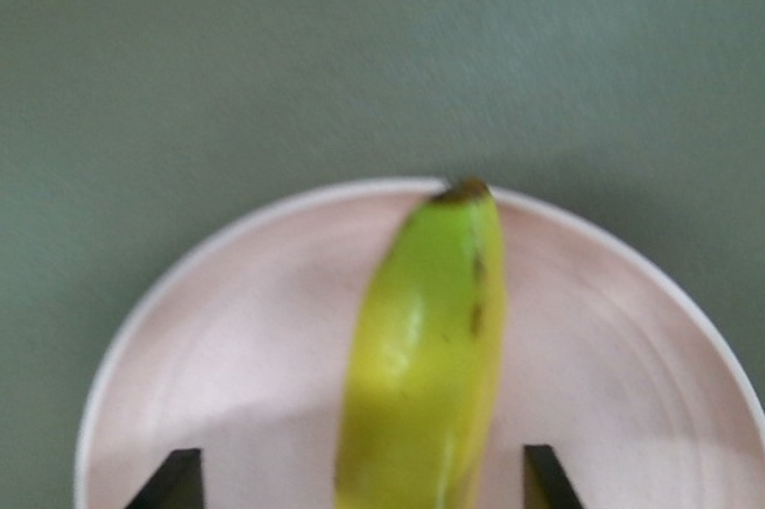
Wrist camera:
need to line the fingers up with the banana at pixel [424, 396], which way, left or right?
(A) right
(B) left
A
